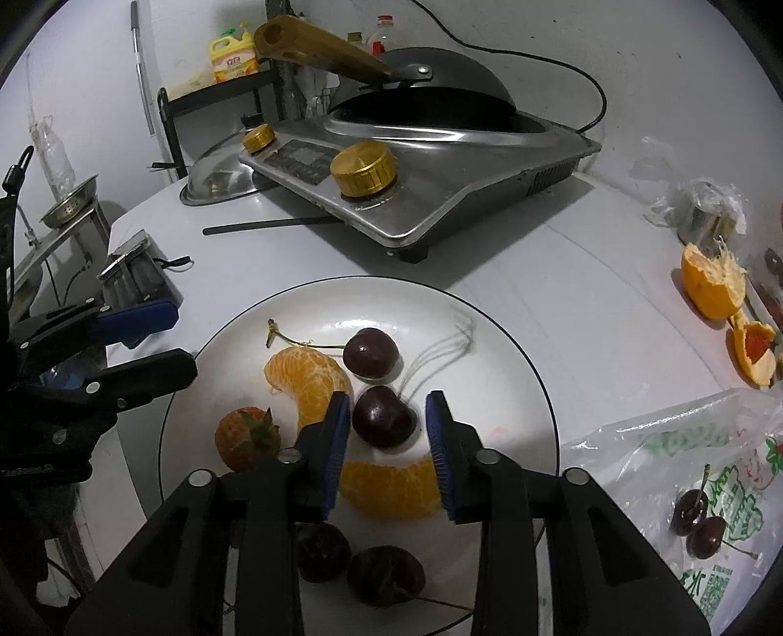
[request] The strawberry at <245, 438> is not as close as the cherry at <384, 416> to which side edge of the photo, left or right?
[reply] right
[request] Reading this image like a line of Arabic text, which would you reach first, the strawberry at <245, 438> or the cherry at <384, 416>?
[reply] the cherry
